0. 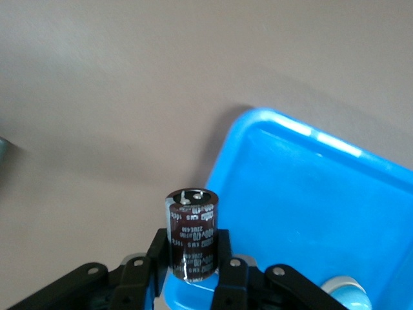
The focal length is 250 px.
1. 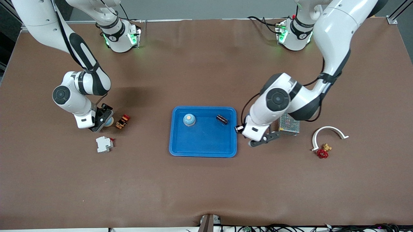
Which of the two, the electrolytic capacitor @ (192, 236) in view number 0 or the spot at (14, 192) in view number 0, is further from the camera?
The spot at (14, 192) in view number 0.
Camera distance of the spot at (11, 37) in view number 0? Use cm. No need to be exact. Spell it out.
Twenty-five centimetres.
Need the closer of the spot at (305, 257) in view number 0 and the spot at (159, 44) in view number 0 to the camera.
The spot at (159, 44) in view number 0.
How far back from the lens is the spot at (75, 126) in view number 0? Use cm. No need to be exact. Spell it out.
Twenty-seven centimetres.
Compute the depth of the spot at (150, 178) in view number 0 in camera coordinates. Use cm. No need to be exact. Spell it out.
Twenty-nine centimetres.
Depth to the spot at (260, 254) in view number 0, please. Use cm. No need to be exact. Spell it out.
Thirty-two centimetres.
